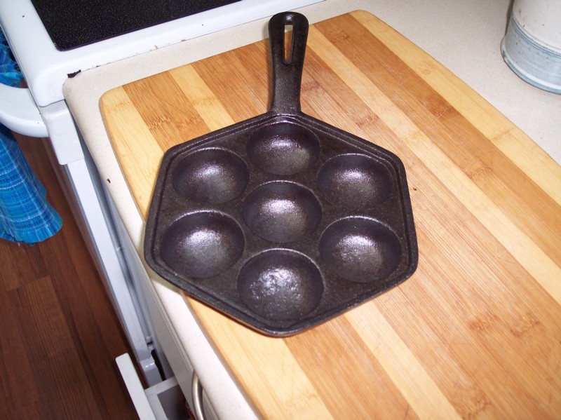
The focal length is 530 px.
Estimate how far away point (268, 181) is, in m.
0.568
